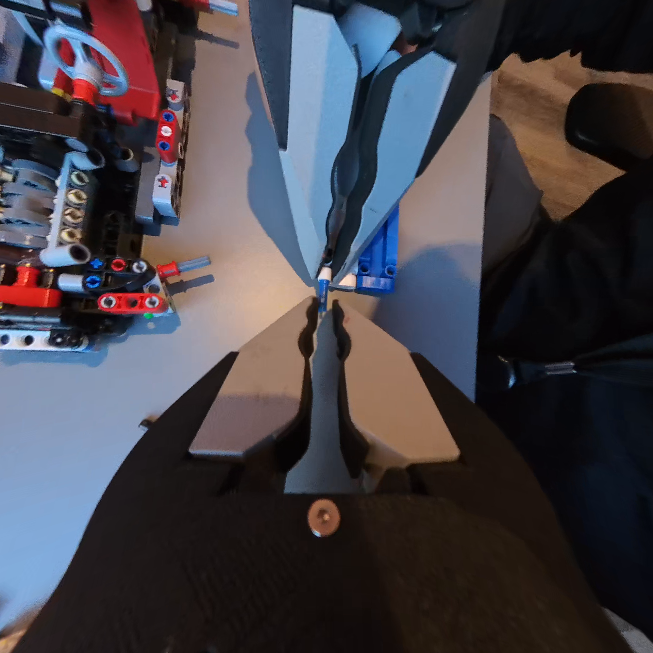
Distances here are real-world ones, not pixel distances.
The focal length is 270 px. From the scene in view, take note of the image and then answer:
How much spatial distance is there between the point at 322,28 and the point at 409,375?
4.70 inches

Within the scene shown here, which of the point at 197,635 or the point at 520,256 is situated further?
the point at 520,256

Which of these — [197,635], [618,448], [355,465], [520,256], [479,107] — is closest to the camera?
[197,635]

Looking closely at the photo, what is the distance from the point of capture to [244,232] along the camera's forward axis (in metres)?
0.158

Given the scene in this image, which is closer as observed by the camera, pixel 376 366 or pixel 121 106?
pixel 376 366

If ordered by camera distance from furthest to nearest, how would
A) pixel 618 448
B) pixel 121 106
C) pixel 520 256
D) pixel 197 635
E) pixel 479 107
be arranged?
pixel 520 256, pixel 479 107, pixel 618 448, pixel 121 106, pixel 197 635

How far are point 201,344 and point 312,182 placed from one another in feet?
0.318

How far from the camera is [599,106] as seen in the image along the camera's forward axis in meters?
0.273

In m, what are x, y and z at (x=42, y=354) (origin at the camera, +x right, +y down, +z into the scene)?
(-0.132, 0.013, 0.128)

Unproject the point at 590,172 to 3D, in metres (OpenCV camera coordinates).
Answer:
(1.192, -0.694, 1.238)

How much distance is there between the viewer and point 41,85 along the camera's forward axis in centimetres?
13.7

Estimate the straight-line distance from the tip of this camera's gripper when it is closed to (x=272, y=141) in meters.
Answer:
0.106

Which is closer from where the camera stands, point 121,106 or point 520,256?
point 121,106

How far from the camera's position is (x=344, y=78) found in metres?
0.101

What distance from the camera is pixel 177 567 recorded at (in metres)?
0.044

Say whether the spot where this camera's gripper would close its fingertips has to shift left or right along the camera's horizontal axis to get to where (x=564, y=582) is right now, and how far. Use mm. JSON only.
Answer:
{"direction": "right", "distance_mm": 40}

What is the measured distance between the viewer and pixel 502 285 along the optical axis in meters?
0.231

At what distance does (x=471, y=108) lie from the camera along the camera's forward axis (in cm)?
21.2

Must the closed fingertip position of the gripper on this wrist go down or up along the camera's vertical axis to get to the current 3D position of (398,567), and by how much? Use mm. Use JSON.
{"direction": "down", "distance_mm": 54}

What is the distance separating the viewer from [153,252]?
5.71 inches

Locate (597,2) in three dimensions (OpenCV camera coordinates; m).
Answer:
(0.193, -0.230, 0.195)

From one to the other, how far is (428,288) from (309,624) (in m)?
0.173

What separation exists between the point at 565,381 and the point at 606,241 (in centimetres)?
10.1

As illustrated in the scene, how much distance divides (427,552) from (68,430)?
0.520ft

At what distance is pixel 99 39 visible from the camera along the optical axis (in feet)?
0.383

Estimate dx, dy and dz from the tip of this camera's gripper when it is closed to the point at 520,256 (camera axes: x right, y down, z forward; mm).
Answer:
(175, -48, 96)

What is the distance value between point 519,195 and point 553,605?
336 millimetres
